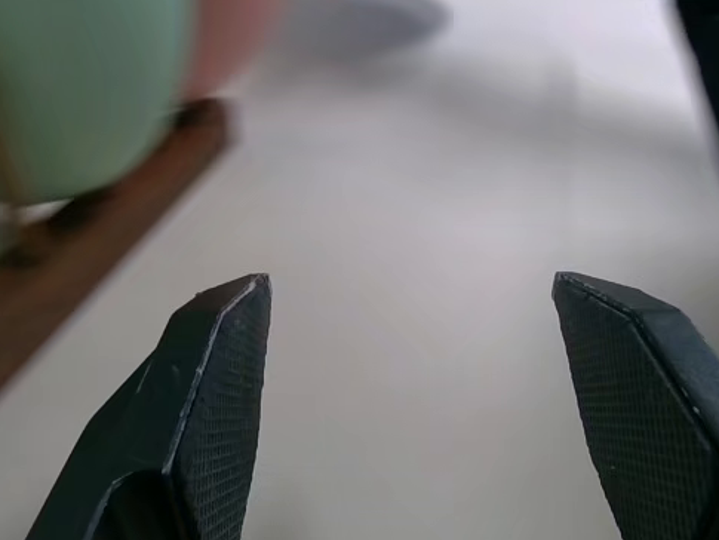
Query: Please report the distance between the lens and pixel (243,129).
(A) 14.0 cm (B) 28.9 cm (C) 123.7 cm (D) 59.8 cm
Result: (B)
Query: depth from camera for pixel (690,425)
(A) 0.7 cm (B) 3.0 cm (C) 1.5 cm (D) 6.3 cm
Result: (D)
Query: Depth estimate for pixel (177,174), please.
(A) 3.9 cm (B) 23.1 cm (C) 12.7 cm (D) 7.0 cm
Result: (B)
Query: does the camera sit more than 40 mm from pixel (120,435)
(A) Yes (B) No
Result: (A)
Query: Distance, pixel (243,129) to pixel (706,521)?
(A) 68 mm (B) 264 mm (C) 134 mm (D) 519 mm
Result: (B)
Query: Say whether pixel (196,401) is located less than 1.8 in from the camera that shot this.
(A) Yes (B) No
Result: (B)
